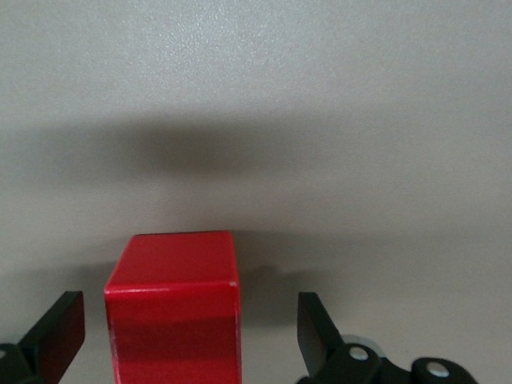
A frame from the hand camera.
**The red block near (173, 304) within 78 millimetres of the fingers' ends?**
Yes

